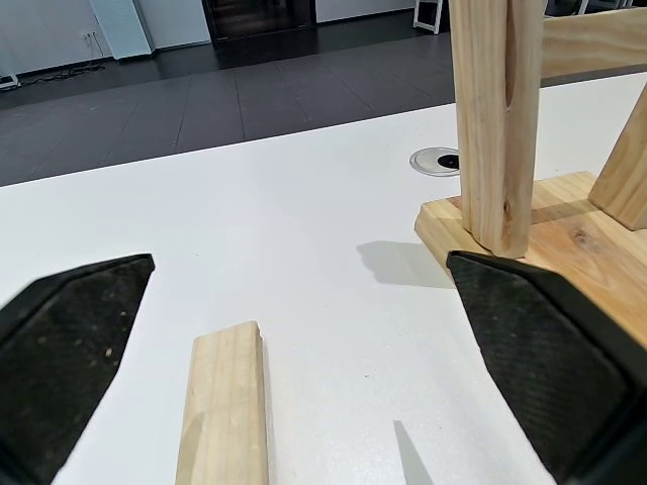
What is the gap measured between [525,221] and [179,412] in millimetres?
226

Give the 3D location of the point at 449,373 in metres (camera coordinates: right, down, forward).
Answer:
(0.073, 0.067, 0.170)

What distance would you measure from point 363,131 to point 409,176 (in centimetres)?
13.0

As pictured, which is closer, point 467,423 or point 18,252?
point 467,423

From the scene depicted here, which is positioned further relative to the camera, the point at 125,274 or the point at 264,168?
the point at 264,168

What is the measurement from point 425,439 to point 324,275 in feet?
0.404

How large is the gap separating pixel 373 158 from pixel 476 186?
207 mm

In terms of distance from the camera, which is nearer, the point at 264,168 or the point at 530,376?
the point at 530,376

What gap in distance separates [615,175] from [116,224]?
43.0 centimetres

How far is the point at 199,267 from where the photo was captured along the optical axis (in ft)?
0.841

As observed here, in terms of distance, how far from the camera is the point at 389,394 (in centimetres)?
16.5

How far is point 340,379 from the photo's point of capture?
174 millimetres

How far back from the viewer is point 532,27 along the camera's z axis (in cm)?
12.5

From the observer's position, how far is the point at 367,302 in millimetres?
212

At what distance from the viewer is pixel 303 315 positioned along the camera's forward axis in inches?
8.23

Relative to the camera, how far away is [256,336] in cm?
17.4

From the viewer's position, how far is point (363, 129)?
0.431 m

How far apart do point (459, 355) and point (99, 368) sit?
17.3cm

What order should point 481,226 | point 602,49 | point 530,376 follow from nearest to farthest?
point 530,376, point 602,49, point 481,226

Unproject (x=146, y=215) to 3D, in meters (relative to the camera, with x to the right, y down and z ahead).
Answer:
(-0.182, -0.039, 0.325)

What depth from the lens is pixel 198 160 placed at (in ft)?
1.339

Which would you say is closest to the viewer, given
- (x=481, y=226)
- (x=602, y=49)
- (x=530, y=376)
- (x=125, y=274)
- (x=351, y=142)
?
(x=530, y=376)

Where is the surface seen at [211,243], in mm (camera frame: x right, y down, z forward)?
(-97, -9, 280)
